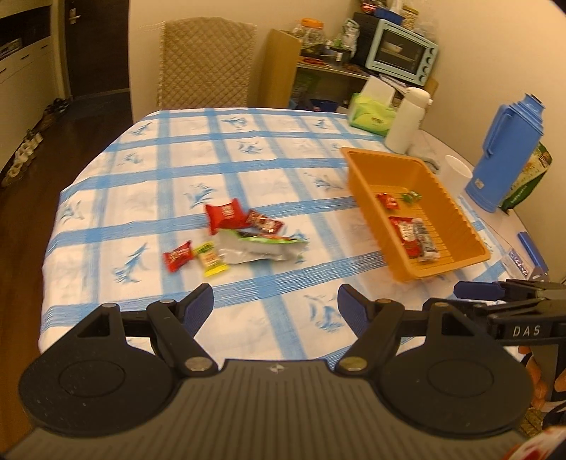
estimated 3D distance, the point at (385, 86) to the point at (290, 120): 296 millimeters
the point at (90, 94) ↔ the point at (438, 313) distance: 3432 millimeters
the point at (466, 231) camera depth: 389 millimeters
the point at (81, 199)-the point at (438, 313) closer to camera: the point at (438, 313)
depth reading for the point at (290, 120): 644 millimeters
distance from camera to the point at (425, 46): 1044 millimeters
